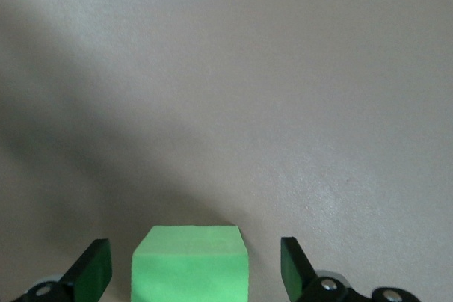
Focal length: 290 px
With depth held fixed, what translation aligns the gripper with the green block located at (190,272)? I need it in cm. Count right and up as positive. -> -0.2, -0.5
